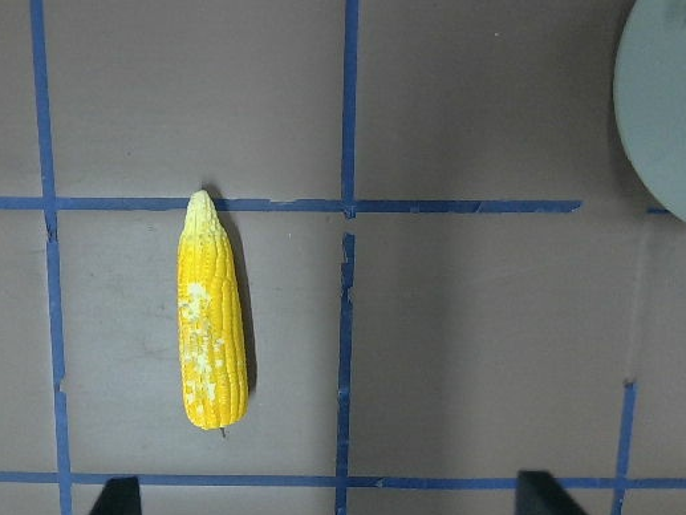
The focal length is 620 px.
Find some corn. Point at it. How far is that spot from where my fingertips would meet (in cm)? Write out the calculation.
Where the fingertips would meet: pixel (323, 488), depth ≈ 16.0 cm
Corn: pixel (211, 344), depth ≈ 46.4 cm
Forward = object depth - fingertip depth = 46.4 - 16.0 = 30.4 cm
Right of the fingertips ≈ -6.1 cm
Down from the fingertips ≈ 0.0 cm
Straight-line distance = √(forward² + right² + down²) = √(30.4² + (-6.1)² + 0.0²) = 31.0 cm
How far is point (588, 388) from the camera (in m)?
0.514
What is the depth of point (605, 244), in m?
0.491
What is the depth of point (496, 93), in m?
0.471
